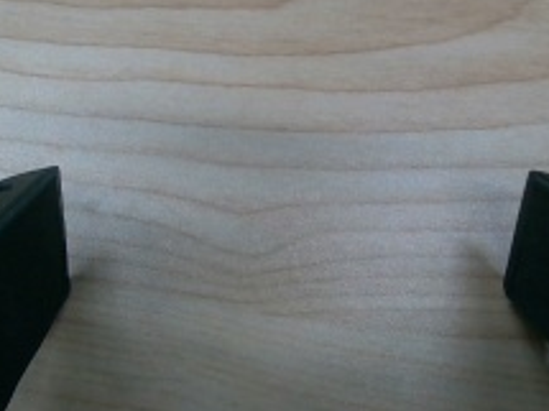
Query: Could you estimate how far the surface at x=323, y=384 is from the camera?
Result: 10.1cm
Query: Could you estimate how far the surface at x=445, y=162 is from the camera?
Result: 11.9cm
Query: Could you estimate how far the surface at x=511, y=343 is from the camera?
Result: 10.6cm
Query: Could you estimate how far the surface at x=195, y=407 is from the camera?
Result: 9.8cm
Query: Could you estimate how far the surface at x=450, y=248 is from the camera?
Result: 11.2cm
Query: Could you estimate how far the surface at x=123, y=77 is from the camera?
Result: 12.3cm
